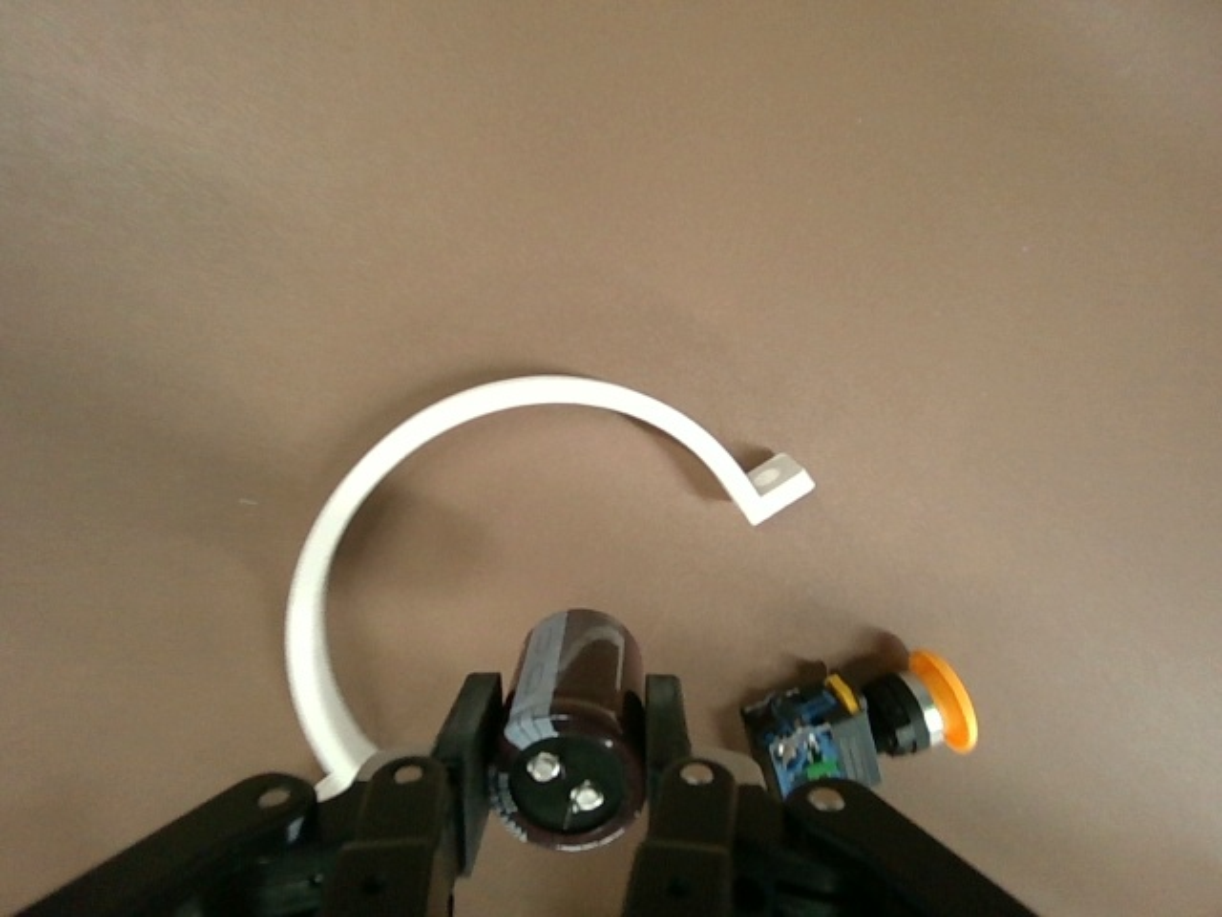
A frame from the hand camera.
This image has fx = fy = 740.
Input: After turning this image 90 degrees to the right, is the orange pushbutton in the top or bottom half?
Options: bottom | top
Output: bottom
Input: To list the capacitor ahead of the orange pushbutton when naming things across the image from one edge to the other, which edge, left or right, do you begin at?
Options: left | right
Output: left
